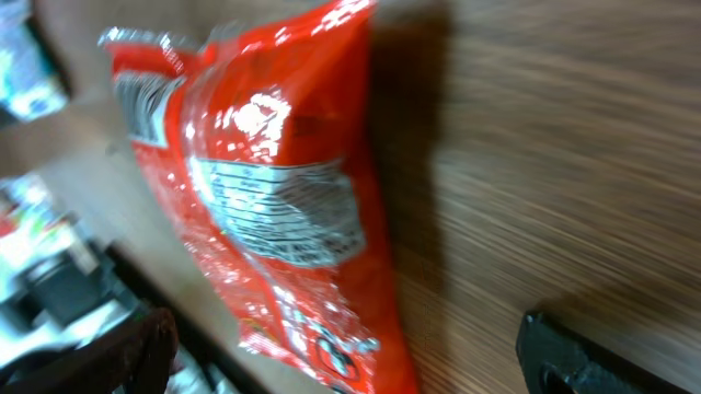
Give me the position of the white printed label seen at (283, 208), taking the gripper's closed fingertip point as the reference, in mm along the camera axes (x right, y down, z forward).
(-15, -32, -12)
Relative to the gripper's fingertips, what are the x, y and z of the orange pack? Camera axes x right, y down, z forward; units mm.
(-22, -55, -17)
